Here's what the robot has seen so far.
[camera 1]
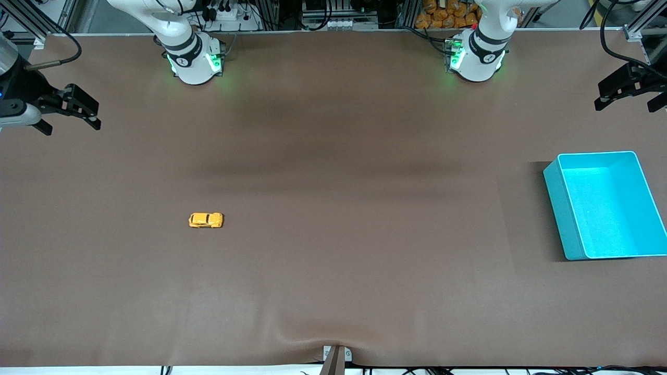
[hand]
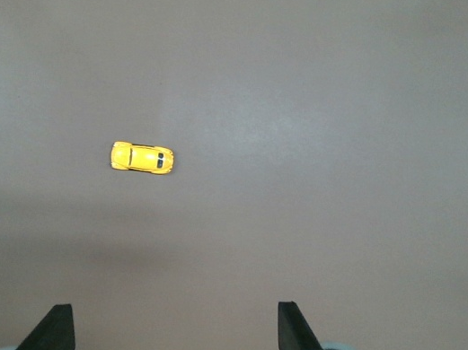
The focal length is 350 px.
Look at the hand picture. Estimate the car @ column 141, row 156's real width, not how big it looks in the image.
Roughly 42 millimetres
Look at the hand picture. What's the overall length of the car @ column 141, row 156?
Roughly 105 millimetres
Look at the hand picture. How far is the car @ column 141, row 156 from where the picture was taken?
Roughly 570 millimetres
